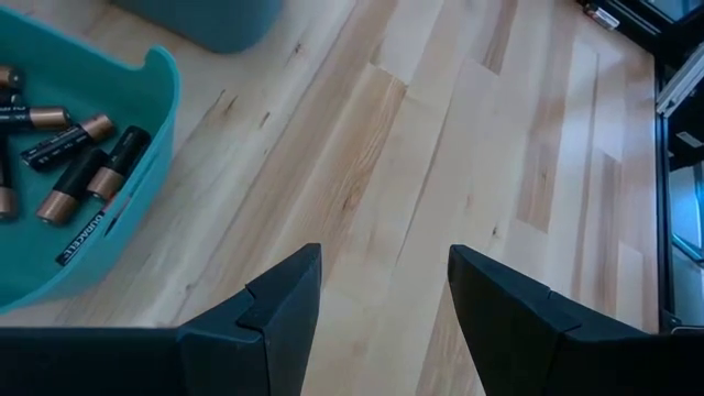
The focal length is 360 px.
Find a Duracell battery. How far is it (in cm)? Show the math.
Pixel: (59, 205)
Edge pixels: (48, 222), (98, 148)
Size in pixels = √((98 − 48)² + (222 − 148)²) = 89 px
Actual size ≈ 4.9 cm
Distance from the camera = focal length × actual size ÷ size in pixels = 360 × 4.9 ÷ 89 = 19.8 cm
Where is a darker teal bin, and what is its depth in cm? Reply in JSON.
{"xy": [226, 25], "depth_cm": 24.0}
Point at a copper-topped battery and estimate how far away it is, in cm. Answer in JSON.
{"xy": [89, 132], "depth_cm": 21.4}
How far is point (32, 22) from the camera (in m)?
0.19
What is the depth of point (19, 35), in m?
0.20
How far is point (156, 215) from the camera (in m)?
0.23
